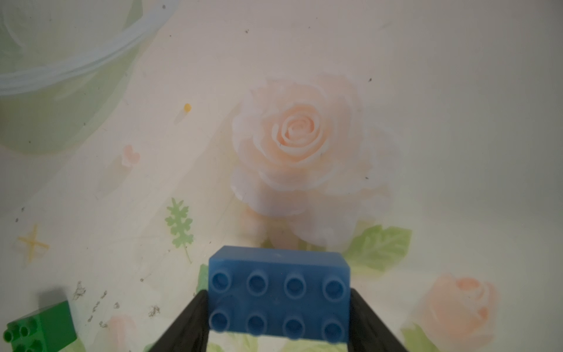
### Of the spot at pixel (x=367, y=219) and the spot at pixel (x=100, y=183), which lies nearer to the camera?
spot at pixel (x=367, y=219)

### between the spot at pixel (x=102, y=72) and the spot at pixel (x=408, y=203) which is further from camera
spot at pixel (x=102, y=72)

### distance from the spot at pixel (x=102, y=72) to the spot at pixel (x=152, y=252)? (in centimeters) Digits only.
14.6

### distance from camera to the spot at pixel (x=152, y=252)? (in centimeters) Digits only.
15.7

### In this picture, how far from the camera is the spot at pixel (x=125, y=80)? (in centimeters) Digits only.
16.2

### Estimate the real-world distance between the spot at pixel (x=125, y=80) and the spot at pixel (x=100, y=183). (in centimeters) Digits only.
8.2

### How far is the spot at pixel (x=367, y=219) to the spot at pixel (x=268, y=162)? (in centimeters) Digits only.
8.0

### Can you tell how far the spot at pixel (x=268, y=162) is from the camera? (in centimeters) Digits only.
14.6

